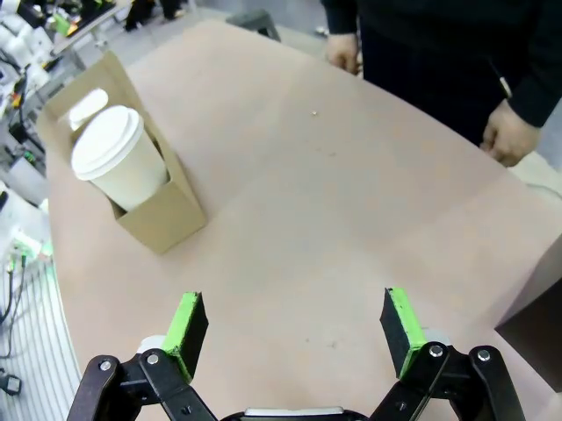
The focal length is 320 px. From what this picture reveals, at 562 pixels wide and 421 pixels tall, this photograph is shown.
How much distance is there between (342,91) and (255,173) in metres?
0.202

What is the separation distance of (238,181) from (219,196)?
32mm

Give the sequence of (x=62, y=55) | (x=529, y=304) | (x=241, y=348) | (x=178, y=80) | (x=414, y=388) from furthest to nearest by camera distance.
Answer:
(x=62, y=55)
(x=178, y=80)
(x=241, y=348)
(x=529, y=304)
(x=414, y=388)

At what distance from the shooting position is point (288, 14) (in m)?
2.781

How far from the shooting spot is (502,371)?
73 millimetres

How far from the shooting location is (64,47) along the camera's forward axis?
1435 millimetres

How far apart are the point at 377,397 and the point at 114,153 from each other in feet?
1.153

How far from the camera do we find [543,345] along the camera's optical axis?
18.8cm

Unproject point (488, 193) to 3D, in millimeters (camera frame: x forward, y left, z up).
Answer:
(329, -249, 31)

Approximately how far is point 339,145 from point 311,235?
14.0 cm

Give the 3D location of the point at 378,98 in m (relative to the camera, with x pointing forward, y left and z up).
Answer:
(0.453, -0.149, 0.185)

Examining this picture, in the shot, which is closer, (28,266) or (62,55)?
(28,266)

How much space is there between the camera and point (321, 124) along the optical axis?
45.2cm

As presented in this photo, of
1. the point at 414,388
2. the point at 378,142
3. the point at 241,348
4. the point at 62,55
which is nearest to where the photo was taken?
the point at 414,388

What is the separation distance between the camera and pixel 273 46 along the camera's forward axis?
0.616m

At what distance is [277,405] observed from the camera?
27.3 cm

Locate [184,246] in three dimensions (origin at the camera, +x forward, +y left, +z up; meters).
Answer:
(0.399, 0.123, -0.034)

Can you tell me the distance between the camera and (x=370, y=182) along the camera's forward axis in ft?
1.243

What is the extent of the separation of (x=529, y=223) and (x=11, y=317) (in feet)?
3.522

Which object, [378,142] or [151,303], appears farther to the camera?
[378,142]

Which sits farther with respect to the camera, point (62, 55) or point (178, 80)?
point (62, 55)

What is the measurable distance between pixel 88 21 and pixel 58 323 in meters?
1.939

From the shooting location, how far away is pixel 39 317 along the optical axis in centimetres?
57.9
